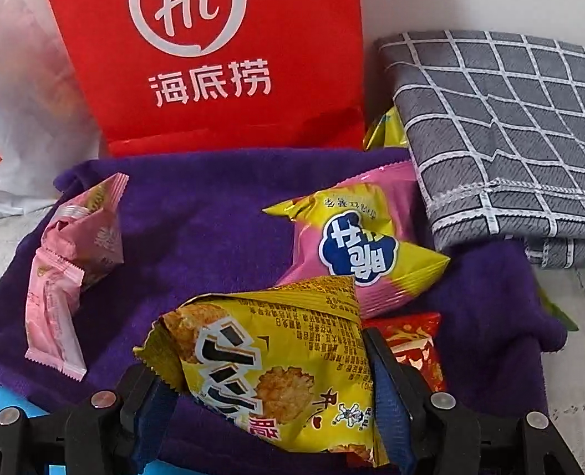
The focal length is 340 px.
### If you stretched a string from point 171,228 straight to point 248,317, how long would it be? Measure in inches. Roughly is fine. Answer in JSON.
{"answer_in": 7}

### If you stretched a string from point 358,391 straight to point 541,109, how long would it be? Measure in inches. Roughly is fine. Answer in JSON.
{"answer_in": 11}

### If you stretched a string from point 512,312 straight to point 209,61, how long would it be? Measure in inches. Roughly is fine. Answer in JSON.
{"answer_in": 9}

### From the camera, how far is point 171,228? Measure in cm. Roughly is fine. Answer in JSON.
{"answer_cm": 24}

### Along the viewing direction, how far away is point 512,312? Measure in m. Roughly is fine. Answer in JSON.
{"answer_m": 0.14}

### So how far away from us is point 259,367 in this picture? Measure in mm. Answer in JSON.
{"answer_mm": 83}

